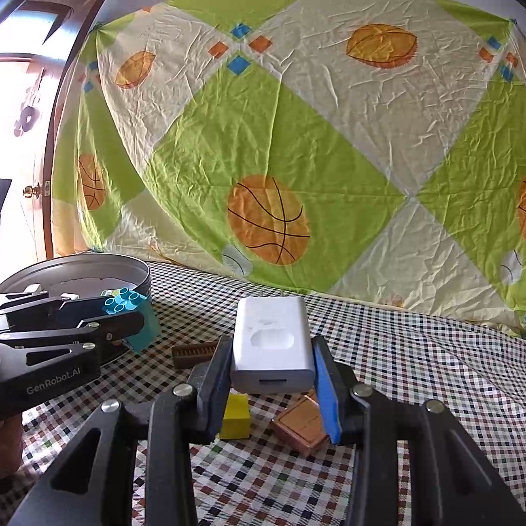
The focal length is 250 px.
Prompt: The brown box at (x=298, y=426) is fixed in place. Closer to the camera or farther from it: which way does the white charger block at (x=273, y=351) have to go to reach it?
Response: Farther

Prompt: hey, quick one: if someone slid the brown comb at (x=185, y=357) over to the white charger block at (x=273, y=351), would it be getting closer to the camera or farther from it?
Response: Closer

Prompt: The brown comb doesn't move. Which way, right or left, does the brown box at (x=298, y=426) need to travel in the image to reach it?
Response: Left

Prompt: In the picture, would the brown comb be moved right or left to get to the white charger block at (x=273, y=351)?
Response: Right

